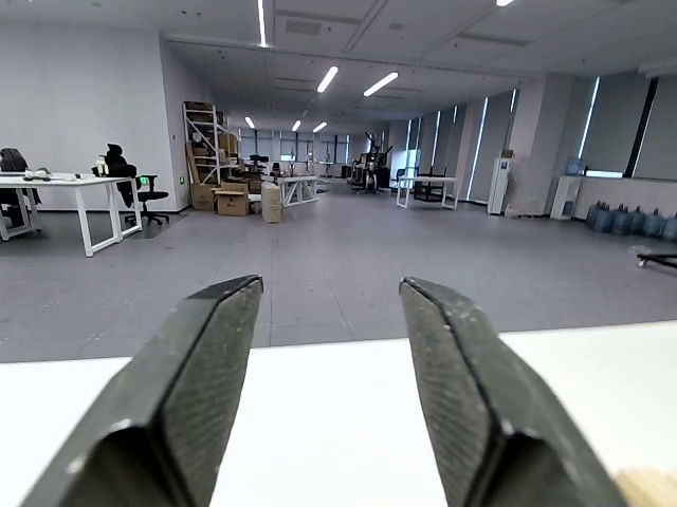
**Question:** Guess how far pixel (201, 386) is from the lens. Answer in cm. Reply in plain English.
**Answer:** Roughly 6.2 centimetres.

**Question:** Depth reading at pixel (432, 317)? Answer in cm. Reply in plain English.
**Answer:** Maybe 7.4 centimetres.

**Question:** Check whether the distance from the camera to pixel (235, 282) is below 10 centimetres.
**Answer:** yes

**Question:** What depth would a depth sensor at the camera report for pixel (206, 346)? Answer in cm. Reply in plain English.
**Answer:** Somewhere near 6.5 centimetres.

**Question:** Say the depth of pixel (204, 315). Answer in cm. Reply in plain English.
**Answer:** Somewhere near 6.9 centimetres.

